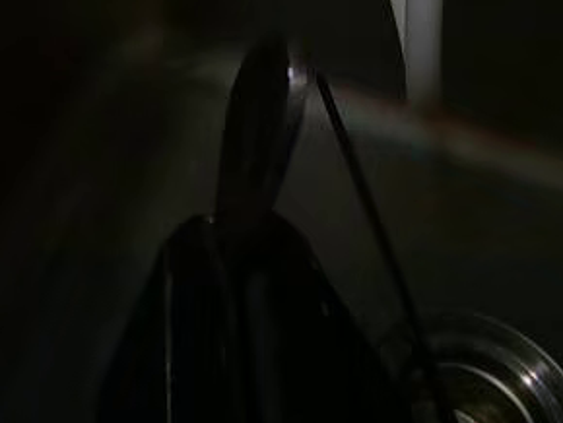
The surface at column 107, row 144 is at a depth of 38.8 cm.
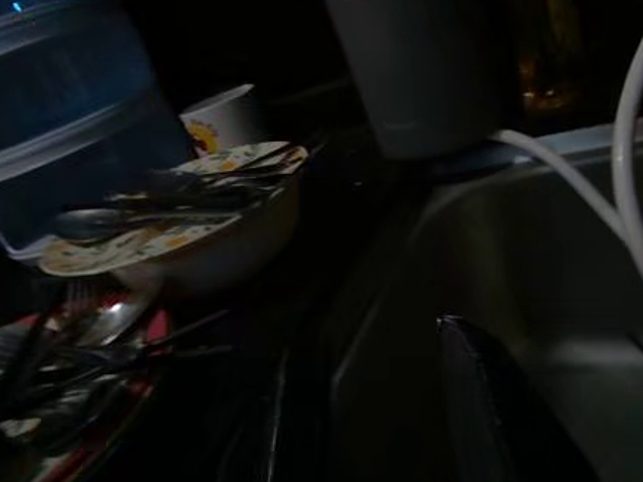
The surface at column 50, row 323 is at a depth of 37.0 cm.
